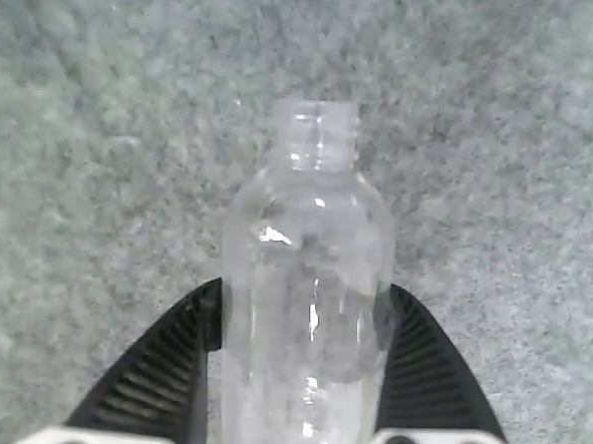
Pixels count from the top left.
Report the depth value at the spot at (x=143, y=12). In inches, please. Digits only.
4.3
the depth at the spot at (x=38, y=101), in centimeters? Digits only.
11.4
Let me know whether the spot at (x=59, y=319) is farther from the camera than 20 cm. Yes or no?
No.
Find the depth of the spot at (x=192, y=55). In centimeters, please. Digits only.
11.3
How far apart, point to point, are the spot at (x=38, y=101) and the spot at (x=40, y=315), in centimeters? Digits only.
6.0
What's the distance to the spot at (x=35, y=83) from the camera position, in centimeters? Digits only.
11.3
